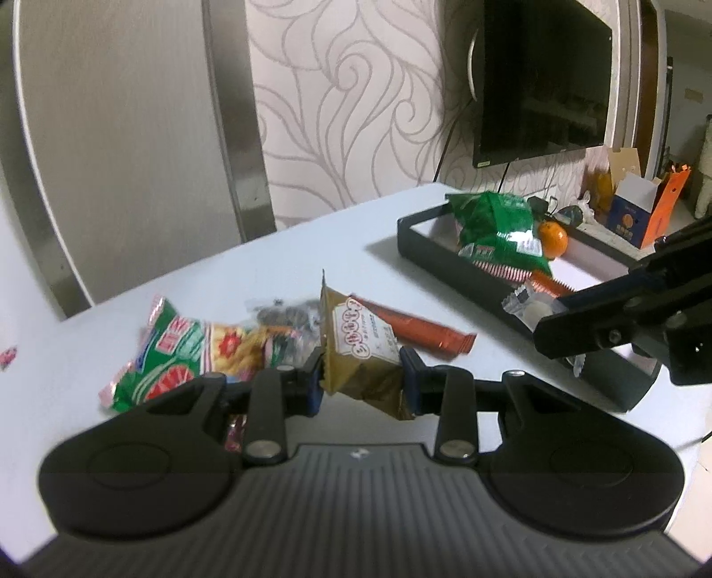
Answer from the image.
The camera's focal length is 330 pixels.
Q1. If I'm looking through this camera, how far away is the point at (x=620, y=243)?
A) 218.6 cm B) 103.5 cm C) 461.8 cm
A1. B

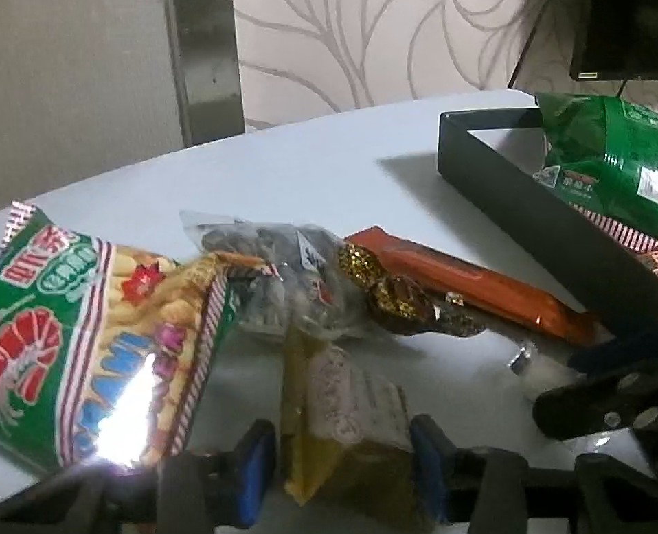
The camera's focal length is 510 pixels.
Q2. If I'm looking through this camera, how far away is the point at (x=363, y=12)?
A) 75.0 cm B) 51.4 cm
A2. B

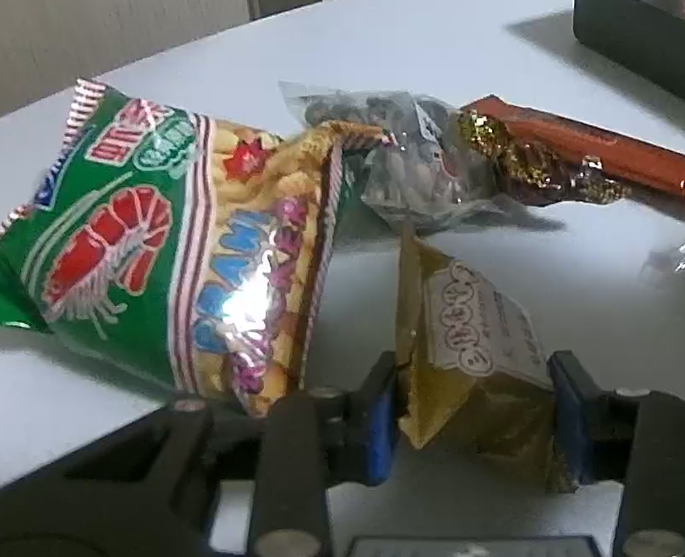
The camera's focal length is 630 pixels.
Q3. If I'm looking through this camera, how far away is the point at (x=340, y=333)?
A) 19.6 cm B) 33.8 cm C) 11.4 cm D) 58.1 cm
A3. A

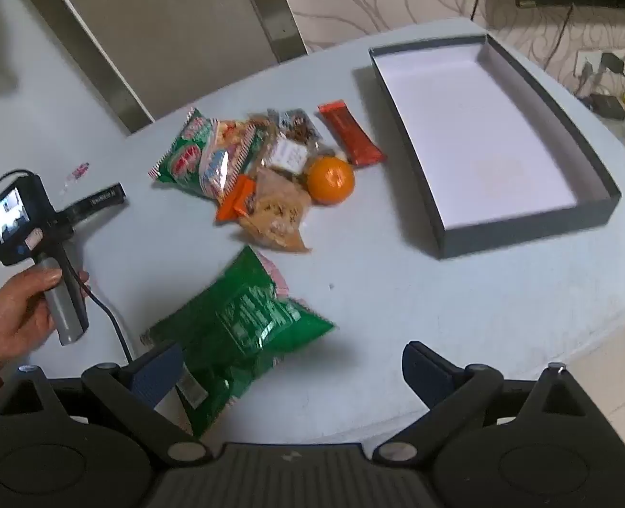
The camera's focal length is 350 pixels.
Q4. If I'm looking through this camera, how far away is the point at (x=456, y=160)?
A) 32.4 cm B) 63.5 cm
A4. A

